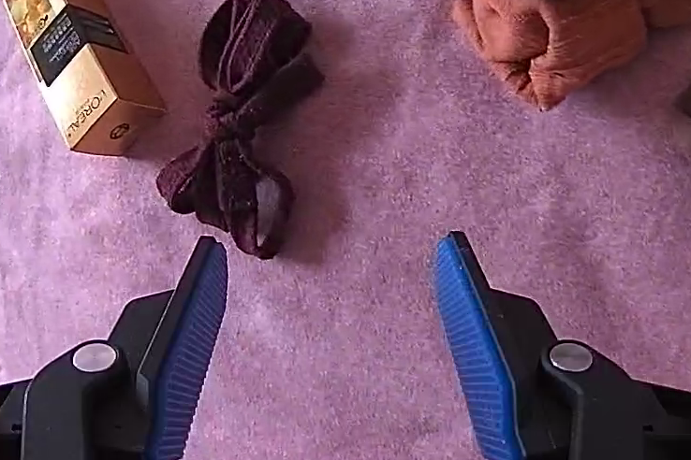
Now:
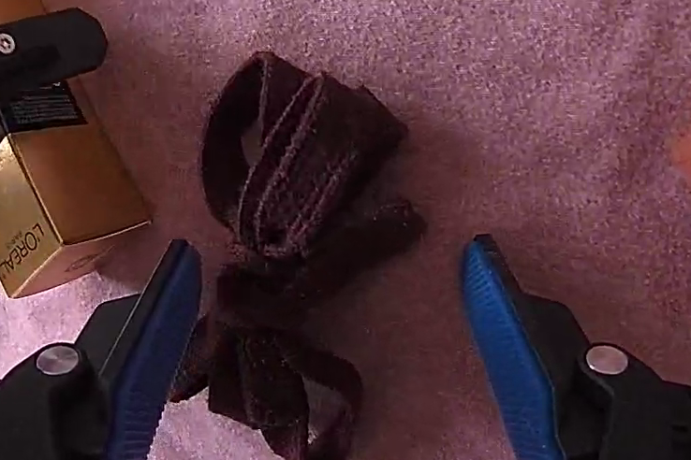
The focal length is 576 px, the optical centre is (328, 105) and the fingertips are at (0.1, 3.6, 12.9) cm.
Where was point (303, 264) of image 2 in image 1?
[255, 92]
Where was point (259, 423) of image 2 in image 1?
[225, 208]
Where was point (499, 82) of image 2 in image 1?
out of view
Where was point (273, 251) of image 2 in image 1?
[237, 86]
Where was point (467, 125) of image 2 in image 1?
[344, 22]
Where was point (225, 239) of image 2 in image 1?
[211, 94]
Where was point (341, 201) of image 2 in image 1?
[274, 56]
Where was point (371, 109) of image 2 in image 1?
[289, 10]
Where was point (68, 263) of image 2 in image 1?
[112, 126]
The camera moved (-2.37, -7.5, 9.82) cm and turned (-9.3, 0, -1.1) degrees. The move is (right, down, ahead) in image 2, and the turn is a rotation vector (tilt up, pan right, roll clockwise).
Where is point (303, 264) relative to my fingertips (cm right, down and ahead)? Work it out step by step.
In image 1: (255, 92)
Lens distortion: small
With the camera's turn undone = (255, 92) rotated by (9.3, 0, 1.1) degrees = (255, -4)
Shift in y = -4 - 264 = -268 px
Pixels from centre = -4 - 105 = -109 px
Depth = (focal length × move down - pixels from centre × move ahead) / shift = (576 × (-7.5) - (-109) × 9.82) / (-268) = (-4320 - (-1070.38)) / (-268) = -3249.62 / (-268) = 12.1 cm
Right of the camera ≈ -0.6 cm
Down from the camera ≈ 3.5 cm
Offset = (right, down, depth) - fingertips = (-0.6, 3.5, 12.1) - (0.1, 3.6, 12.9) = (-0.7, -0.1, -0.8) cm
Would the fingertips close on that exact spot? yes
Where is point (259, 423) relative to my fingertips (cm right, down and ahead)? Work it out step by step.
In image 1: (225, 208)
Lens distortion: too large to triangulate
Depth by eye ≈ 12.7 cm
Right of the camera ≈ -1.7 cm
Down from the camera ≈ 7.9 cm
Offset = (right, down, depth) - fingertips = (-1.7, 7.9, 12.7) - (0.1, 3.6, 12.9) = (-1.8, 4.3, -0.2) cm
Would the fingertips close on that exact spot? no
